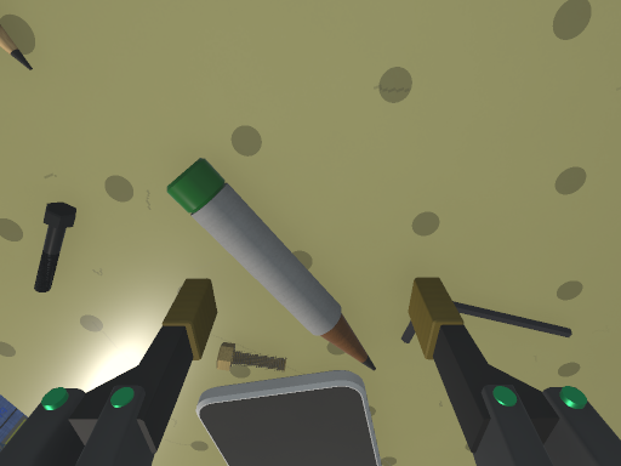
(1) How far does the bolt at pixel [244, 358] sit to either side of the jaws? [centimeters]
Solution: Left: 2.8 cm.
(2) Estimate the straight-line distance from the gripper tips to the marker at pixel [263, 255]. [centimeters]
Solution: About 2.6 cm.
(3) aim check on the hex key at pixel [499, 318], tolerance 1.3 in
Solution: No.
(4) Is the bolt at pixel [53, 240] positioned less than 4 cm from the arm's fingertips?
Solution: No.
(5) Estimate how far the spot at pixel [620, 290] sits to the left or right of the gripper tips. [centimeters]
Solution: Right: 11.5 cm.
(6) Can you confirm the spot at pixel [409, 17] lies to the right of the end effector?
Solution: Yes.
